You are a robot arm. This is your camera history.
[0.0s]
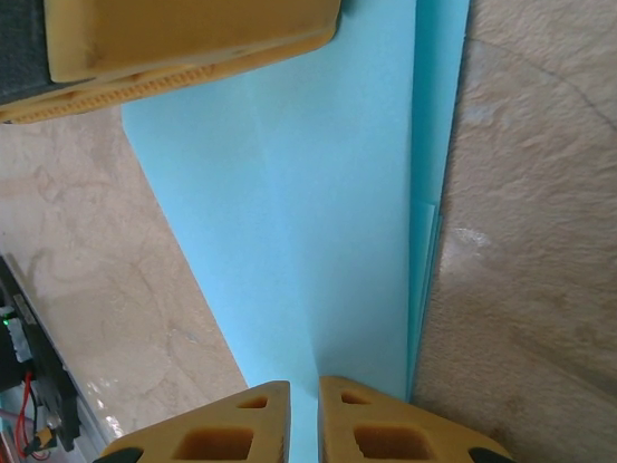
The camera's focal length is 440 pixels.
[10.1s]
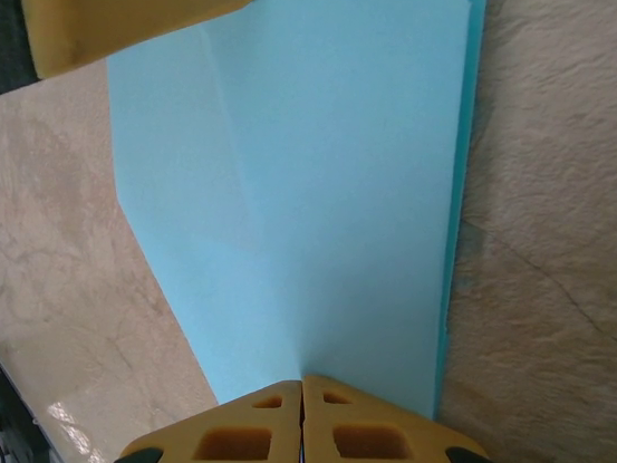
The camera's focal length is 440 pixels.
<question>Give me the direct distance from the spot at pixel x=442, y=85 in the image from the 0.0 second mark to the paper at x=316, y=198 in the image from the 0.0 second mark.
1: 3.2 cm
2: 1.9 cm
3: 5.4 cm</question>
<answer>1: 3.2 cm</answer>
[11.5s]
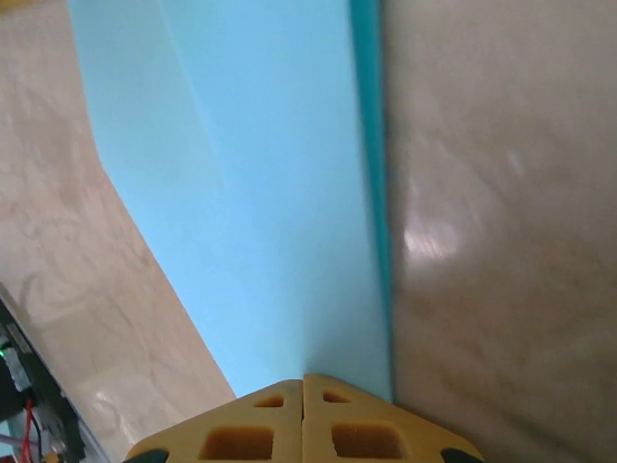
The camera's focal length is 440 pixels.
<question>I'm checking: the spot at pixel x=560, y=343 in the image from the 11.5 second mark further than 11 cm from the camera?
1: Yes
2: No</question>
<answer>2: No</answer>
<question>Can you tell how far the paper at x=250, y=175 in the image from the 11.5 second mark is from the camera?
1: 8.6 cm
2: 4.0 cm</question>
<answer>1: 8.6 cm</answer>
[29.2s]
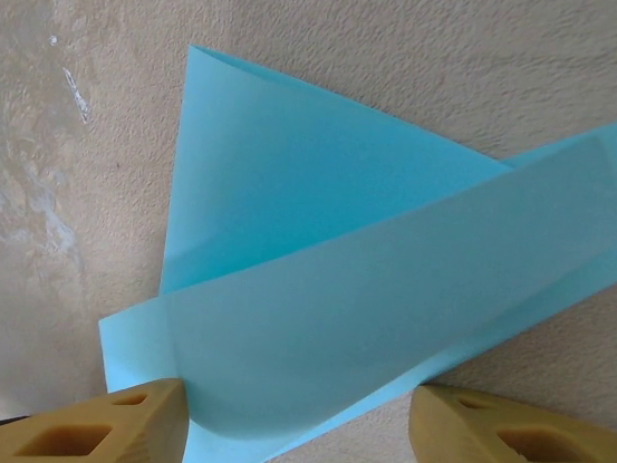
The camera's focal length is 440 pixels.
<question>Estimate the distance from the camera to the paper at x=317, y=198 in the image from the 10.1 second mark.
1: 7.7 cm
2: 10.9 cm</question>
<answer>1: 7.7 cm</answer>
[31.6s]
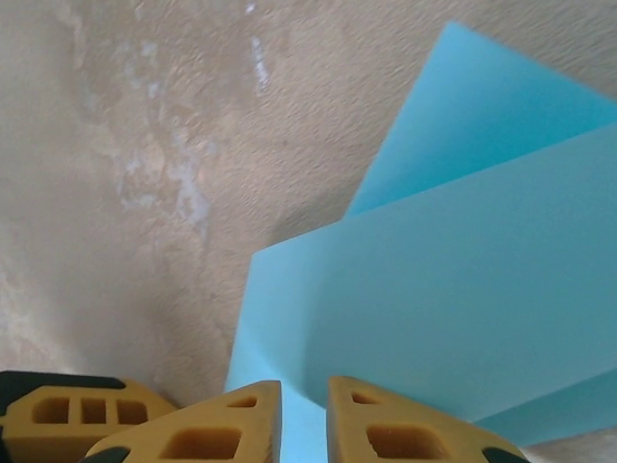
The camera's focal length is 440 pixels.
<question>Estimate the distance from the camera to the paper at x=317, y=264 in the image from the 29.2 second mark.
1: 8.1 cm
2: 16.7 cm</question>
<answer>1: 8.1 cm</answer>
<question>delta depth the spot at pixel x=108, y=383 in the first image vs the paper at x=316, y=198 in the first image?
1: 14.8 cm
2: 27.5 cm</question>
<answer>1: 14.8 cm</answer>
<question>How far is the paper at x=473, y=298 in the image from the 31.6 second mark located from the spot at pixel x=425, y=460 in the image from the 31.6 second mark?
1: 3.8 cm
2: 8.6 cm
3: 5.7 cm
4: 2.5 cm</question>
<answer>4: 2.5 cm</answer>
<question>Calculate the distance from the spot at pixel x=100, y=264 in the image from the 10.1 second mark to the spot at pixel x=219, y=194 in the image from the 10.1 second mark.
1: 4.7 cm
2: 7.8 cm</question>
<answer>2: 7.8 cm</answer>
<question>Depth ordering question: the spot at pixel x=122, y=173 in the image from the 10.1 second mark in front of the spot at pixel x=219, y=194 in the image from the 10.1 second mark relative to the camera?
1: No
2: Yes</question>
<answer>1: No</answer>
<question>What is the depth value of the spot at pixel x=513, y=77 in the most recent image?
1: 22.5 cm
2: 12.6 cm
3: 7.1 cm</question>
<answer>3: 7.1 cm</answer>
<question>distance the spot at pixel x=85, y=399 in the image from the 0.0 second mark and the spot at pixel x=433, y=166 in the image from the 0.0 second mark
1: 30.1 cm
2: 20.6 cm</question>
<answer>1: 30.1 cm</answer>
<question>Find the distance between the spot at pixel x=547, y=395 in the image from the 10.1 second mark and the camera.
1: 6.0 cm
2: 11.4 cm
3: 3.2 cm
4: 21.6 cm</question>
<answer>1: 6.0 cm</answer>
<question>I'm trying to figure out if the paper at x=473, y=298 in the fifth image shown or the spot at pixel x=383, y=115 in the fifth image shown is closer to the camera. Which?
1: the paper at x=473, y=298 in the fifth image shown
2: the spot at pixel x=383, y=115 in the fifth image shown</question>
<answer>1: the paper at x=473, y=298 in the fifth image shown</answer>
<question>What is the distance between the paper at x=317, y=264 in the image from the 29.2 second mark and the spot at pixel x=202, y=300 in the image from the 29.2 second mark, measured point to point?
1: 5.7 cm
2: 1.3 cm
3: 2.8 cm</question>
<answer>3: 2.8 cm</answer>
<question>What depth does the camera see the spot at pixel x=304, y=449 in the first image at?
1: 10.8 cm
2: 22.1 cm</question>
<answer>1: 10.8 cm</answer>
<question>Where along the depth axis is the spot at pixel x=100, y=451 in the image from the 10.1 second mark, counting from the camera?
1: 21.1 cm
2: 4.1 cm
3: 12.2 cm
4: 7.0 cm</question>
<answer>1: 21.1 cm</answer>
